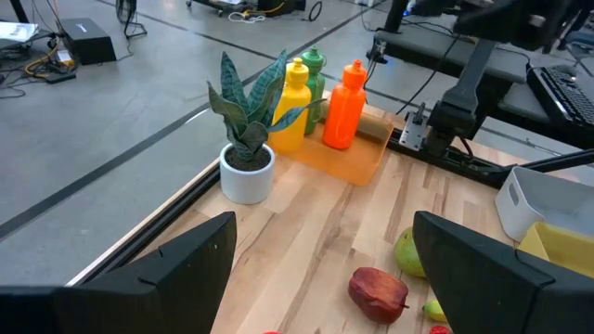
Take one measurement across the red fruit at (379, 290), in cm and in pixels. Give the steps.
True size ≈ 5.9 cm
Edge pixels: (361, 309), (393, 277)
Apparent size = √((393 − 361)² + (309 − 277)²) = 45 px
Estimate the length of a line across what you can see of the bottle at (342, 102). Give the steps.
True size ≈ 6.9 cm
Edge pixels: (331, 100), (362, 108)
Apparent size = √((362 − 331)² + (108 − 100)²) = 32 px
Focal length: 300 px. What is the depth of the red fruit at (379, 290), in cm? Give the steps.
Distance = focal length × true size ÷ apparent size = 300 × 5.9 ÷ 45 = 39.3 cm
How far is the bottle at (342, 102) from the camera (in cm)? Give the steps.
Distance = focal length × true size ÷ apparent size = 300 × 6.9 ÷ 32 = 64.7 cm
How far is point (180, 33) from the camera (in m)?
3.397
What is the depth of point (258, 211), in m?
0.528
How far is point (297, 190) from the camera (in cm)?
58.2
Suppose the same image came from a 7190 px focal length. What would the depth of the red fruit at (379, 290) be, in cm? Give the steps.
Distance = focal length × true size ÷ apparent size = 7190 × 5.9 ÷ 45 = 942.7 cm
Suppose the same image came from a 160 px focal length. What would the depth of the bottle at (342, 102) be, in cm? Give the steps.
Distance = focal length × true size ÷ apparent size = 160 × 6.9 ÷ 32 = 34.5 cm
